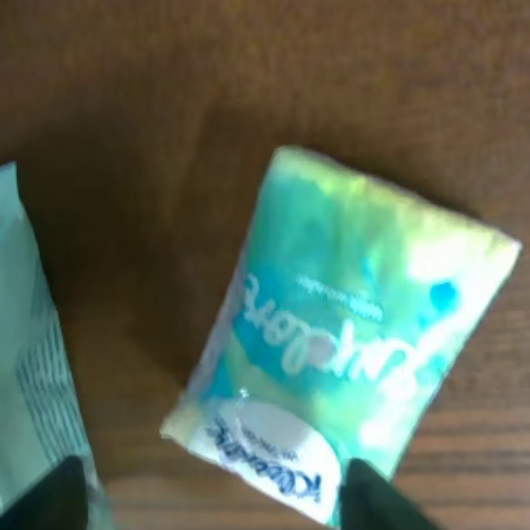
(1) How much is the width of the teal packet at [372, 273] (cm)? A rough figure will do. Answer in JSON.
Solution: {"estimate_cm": 5}
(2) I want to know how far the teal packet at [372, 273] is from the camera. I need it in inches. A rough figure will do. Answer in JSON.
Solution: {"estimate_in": 4}
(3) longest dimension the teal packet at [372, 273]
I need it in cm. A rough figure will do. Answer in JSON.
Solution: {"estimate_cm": 7}
